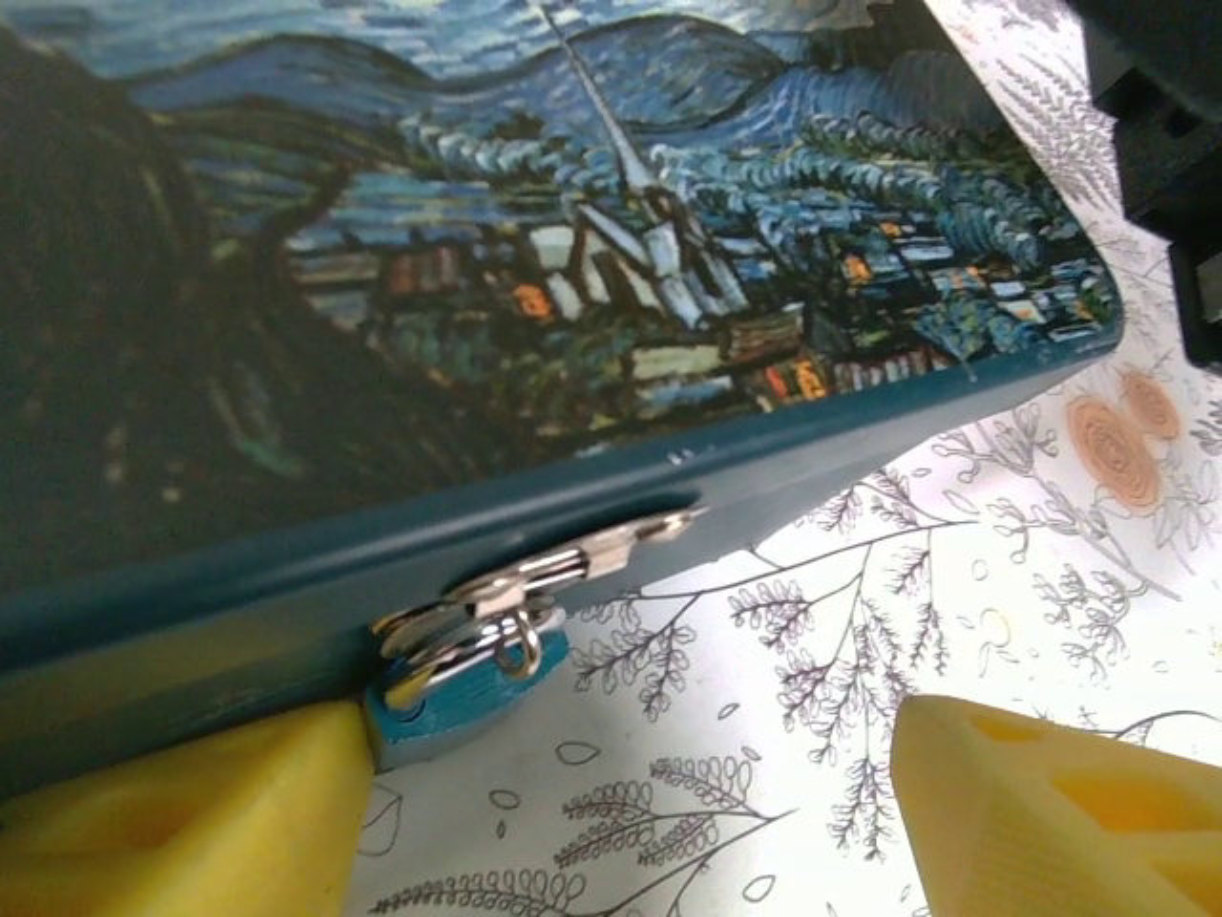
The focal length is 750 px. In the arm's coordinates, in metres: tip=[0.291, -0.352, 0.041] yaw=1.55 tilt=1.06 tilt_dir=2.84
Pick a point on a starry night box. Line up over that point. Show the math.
Starry night box: pixel (573, 289)
Spot straight below the gripper: (558, 762)
Offset right in the picture ≈ -0.028 m (measured in the arm's xy plane; from this camera angle, the point appears right of the landing spot)
Offset up in the picture ≈ 0.022 m
Picture right, in the arm's axes = (cos(yaw), sin(yaw)) = (cos(1.55), sin(1.55)) = (0.021, 1.000)
Picture up, in the arm's axes = (-sin(yaw), cos(yaw)) = (-1.000, 0.021)
Move = offset right · picture right + offset up · picture up = -0.028 · (0.021, 1.000) + 0.022 · (-1.000, 0.021) = (-0.023, -0.028) m
New position = tip + move = (0.291, -0.352) + (-0.023, -0.028) = (0.268, -0.380) m
Distance to move = √((-0.023)² + (-0.028)²) = 0.036 m
Lined up before the move (within 0.02 m)? 0.036 ≥ 0.02, so no
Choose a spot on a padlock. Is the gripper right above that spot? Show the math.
Padlock: pixel (455, 705)
Spot straight below the gripper: (558, 762)
Offset right in the picture ≈ -0.022 m
Offset up in the picture ≈ 0.001 m
Picture right, in the arm's axes = (cos(yaw), sin(yaw)) = (cos(1.55), sin(1.55)) = (0.021, 1.000)
Picture up, in the arm's axes = (-sin(yaw), cos(yaw)) = (-1.000, 0.021)
Move = offset right · picture right + offset up · picture up = -0.022 · (0.021, 1.000) + 0.001 · (-1.000, 0.021) = (-0.001, -0.022) m
New position = tip + move = (0.291, -0.352) + (-0.001, -0.022) = (0.290, -0.374) m
Distance to move = √((-0.001)² + (-0.022)²) = 0.022 m
Lined up (within 0.02 m)? 0.022 ≥ 0.02, so no
